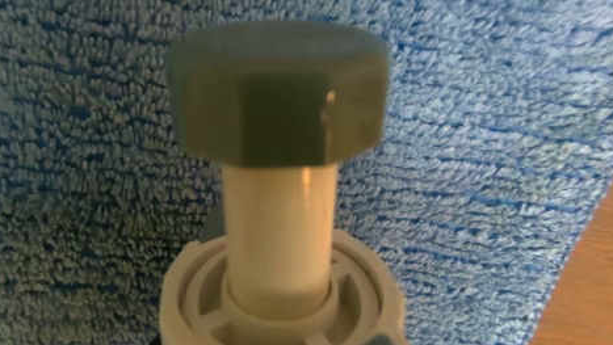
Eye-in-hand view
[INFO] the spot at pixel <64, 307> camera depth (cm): 8
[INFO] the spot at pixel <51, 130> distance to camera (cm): 7
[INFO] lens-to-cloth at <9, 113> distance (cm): 7
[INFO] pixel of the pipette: pipette not visible
